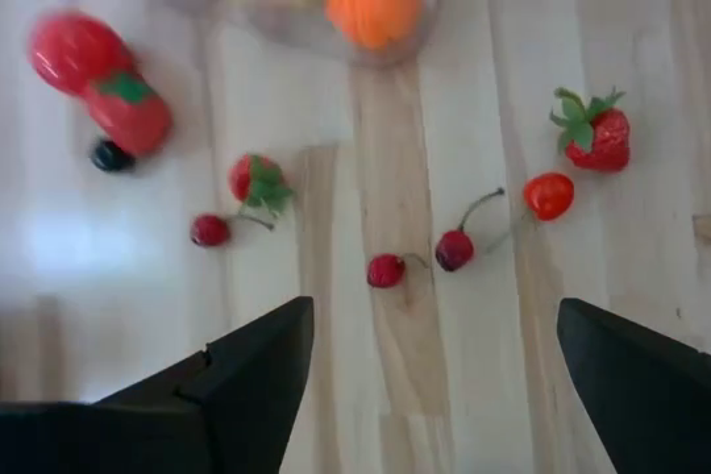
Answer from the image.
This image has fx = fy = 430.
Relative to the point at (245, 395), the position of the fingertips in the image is higher.
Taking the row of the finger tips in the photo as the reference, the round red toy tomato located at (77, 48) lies above it.
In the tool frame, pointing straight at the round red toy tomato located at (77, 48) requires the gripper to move up.
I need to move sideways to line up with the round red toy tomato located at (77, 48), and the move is 8.4 in left.
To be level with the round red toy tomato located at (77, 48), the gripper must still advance 7.7 in.
